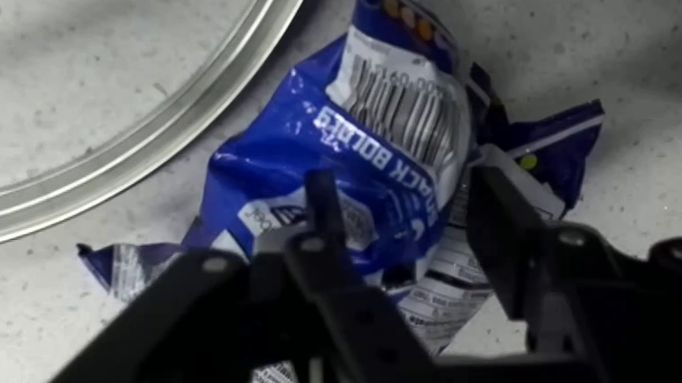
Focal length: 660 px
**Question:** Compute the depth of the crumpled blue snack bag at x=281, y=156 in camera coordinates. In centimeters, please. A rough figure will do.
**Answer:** about 18 cm

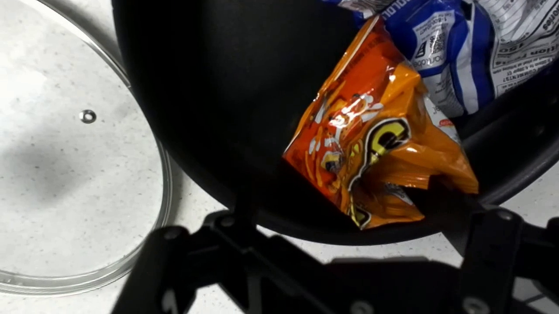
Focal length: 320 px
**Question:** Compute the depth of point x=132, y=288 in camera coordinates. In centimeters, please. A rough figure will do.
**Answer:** about 8 cm

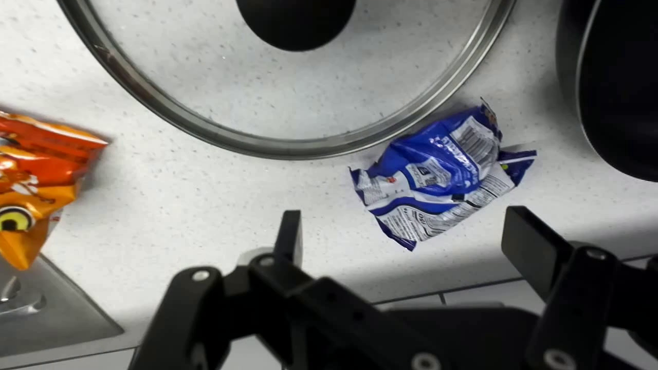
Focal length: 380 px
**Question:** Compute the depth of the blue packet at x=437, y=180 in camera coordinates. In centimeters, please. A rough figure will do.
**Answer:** about 29 cm

